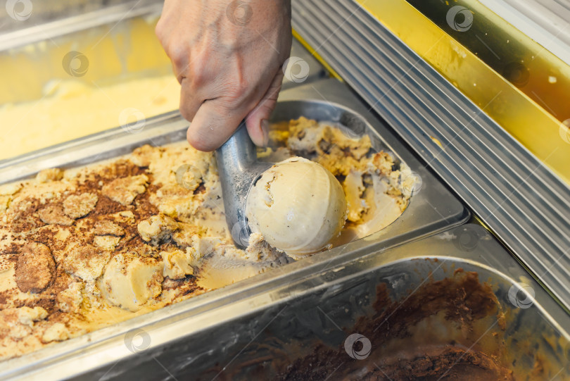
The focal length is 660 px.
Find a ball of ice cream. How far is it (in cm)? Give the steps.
Location: (297, 206)
Opposite edges: (246, 201), (345, 213)
Size in the image = sqrt((345 - 246)^2 + (213 - 201)^2) = 100 px
Real size: about 5.4 cm
Distance = focal length * real size / size in the image = 660 * 5.4 / 100 = 35.6 cm
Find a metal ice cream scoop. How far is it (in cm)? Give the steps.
Location: (238, 179)
Opposite edges: (237, 244), (241, 122)
Size in the image = sqrt((241 - 237)^2 + (244 - 122)^2) = 122 px
Real size: about 7.0 cm
Distance = focal length * real size / size in the image = 660 * 7.0 / 122 = 37.9 cm
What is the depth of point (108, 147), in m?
0.414
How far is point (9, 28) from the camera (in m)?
0.501
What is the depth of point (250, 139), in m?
0.382
